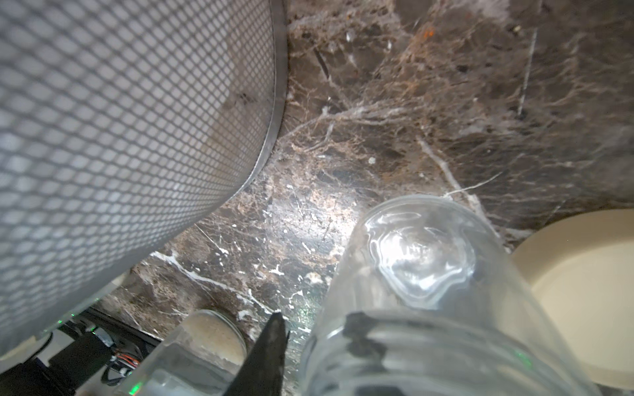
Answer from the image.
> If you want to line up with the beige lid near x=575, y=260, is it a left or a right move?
right
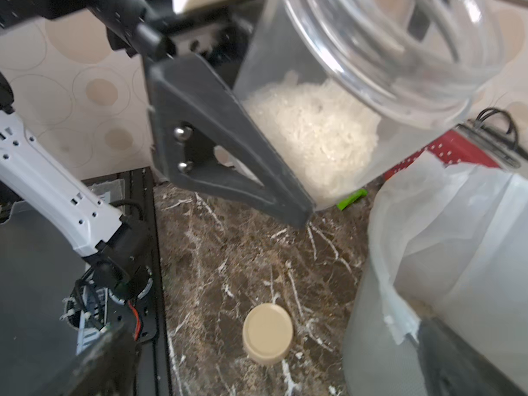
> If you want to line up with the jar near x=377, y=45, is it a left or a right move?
right
